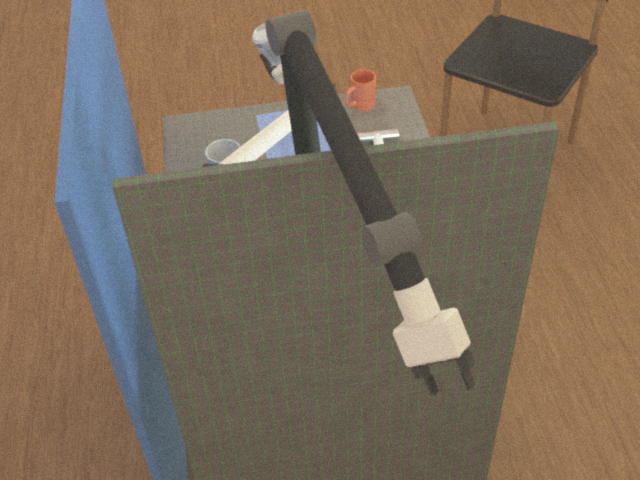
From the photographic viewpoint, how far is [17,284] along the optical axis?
302.2 cm

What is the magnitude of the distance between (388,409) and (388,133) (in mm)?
724

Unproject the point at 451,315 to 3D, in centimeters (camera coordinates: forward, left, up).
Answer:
(121.4, -18.5, -10.6)

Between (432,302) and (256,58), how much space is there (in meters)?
2.903

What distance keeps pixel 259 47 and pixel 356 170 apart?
3.207ft

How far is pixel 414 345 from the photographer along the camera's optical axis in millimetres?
1235

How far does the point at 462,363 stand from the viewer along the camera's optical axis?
1.220 m

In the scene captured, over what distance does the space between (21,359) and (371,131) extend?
1407mm

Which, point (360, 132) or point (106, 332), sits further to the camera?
point (360, 132)

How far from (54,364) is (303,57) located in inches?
69.73

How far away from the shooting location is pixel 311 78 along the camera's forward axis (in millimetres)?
1349

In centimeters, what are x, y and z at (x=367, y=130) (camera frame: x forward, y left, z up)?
(226.4, -12.5, 28.7)

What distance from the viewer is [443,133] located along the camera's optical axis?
3.261 meters

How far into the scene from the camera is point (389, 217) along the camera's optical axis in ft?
3.996

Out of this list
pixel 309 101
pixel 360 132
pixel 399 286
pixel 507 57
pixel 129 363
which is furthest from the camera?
pixel 507 57

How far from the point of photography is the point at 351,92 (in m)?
2.305

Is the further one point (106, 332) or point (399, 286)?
point (106, 332)

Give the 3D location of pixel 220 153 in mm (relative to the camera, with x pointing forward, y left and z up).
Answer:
(2143, 247, 215)

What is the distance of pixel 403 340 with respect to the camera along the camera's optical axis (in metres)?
1.242

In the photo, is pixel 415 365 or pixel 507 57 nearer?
pixel 415 365

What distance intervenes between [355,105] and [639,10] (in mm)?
2396

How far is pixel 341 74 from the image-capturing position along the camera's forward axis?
12.555 feet

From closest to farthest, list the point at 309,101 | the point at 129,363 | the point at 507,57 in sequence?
the point at 309,101
the point at 129,363
the point at 507,57
